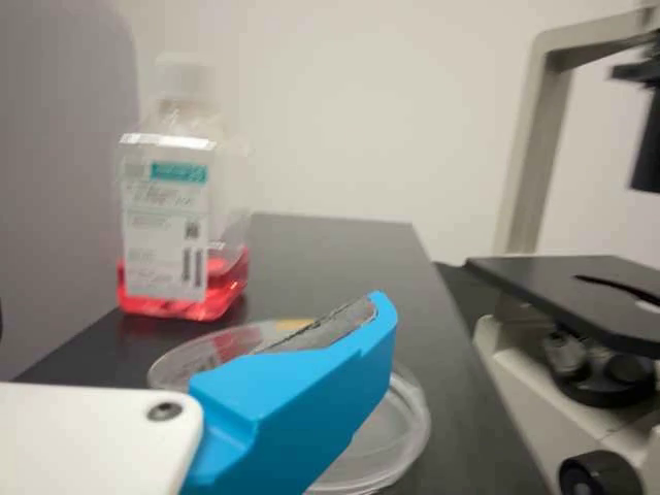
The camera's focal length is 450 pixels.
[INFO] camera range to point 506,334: 43.0 centimetres
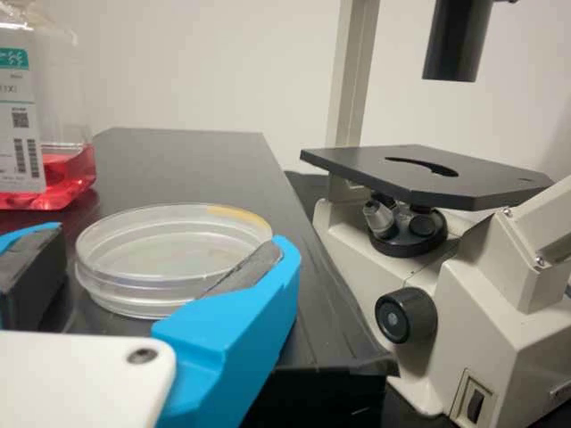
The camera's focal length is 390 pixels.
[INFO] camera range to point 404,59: 100.9 centimetres
